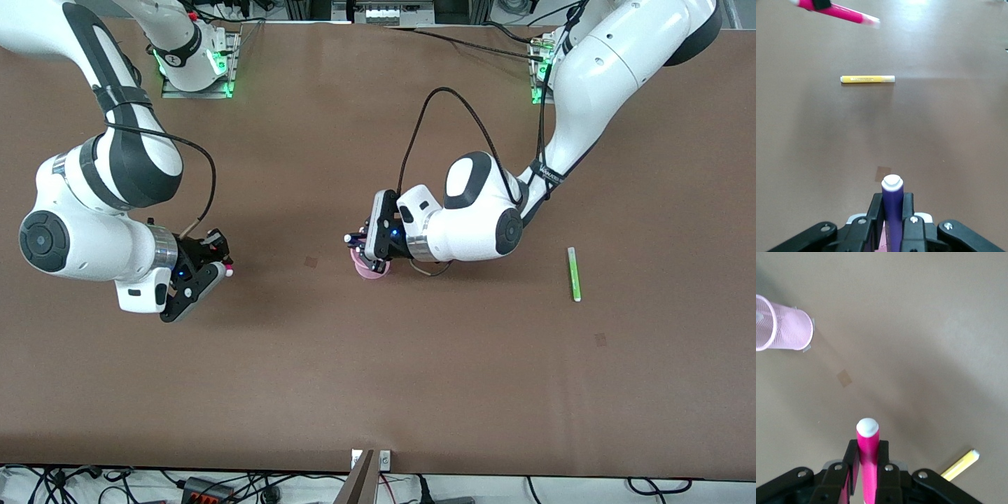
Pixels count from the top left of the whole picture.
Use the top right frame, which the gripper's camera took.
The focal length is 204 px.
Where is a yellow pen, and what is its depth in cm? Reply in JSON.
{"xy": [868, 79], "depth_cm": 50.6}
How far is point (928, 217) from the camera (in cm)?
13.3
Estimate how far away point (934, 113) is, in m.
0.463
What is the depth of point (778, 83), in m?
0.476
